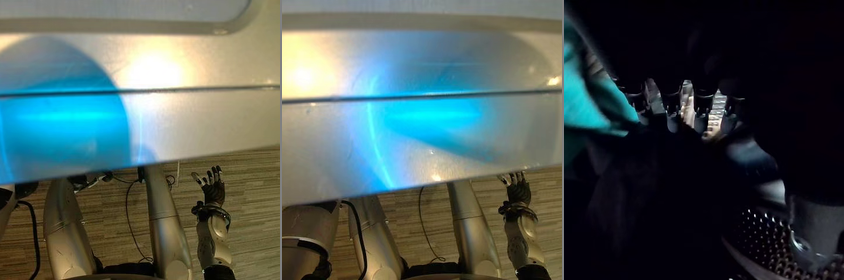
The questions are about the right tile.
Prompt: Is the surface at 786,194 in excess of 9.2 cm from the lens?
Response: no

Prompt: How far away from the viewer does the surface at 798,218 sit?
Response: I'd say 7.1 cm.

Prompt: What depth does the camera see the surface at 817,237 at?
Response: Estimated at 7.2 cm.

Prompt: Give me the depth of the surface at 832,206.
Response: 5.9 cm, roughly.

